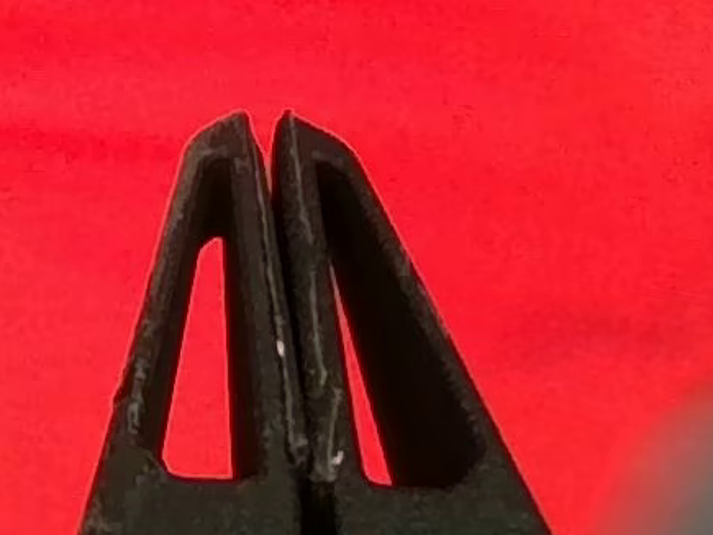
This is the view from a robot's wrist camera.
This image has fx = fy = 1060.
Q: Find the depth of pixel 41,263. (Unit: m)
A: It's 0.203 m away.
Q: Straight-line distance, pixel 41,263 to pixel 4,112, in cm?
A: Roughly 3.1 cm.
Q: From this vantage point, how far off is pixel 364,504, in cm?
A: Looks like 8.0 cm.
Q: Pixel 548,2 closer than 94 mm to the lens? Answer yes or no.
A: no
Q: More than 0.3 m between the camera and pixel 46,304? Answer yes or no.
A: no
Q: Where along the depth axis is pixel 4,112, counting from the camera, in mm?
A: That's 198 mm.
